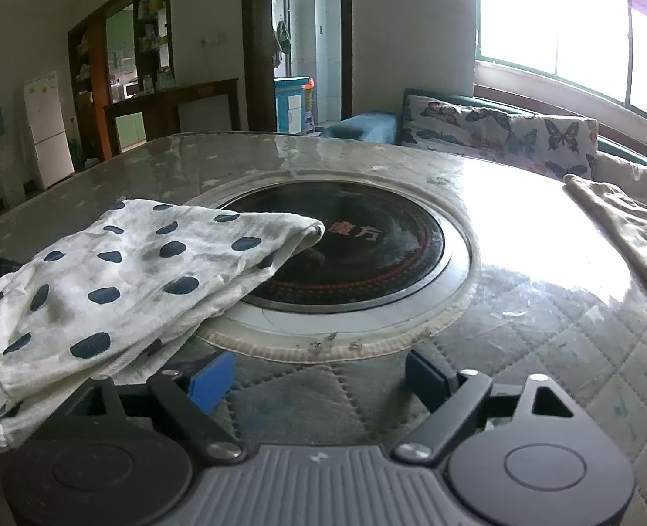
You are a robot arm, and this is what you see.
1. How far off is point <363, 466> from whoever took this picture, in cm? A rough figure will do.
Roughly 5 cm
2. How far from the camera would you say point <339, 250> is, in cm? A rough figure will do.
Roughly 27 cm
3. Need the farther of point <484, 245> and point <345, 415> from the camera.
Point <484, 245>
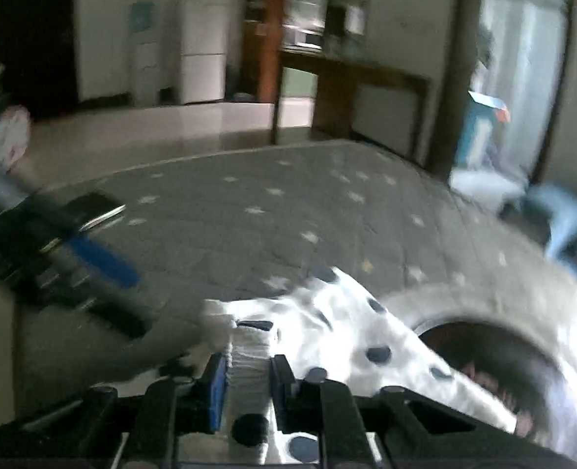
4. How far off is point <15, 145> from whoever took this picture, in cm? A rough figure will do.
Roughly 224 cm
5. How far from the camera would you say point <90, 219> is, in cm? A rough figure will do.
Roughly 40 cm
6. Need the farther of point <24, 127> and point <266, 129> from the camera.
Point <266, 129>
